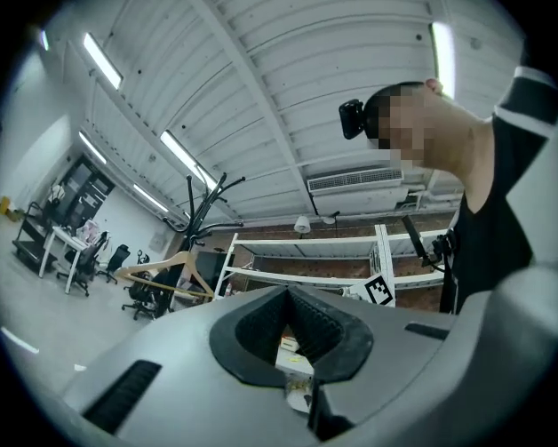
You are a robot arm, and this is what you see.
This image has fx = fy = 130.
Not the pixel distance, the real one: how far is the point at (174, 209) from the point at (340, 244)?
15.4 ft
depth of the point at (229, 260)
6.5 ft
Which is nearest the camera out of the point at (174, 209) and the point at (401, 243)?
the point at (401, 243)
The point at (402, 196) is how far from the camera?
4.7 ft
Estimate depth: the point at (245, 109).
4.2 ft
In three-dimensional space, how far apart are the point at (401, 243) and the point at (402, 196)?
2.4 ft
How far is the point at (311, 115) from where the picture was taken?
4.0 ft
Report the depth value at the point at (340, 244).
4.7 ft
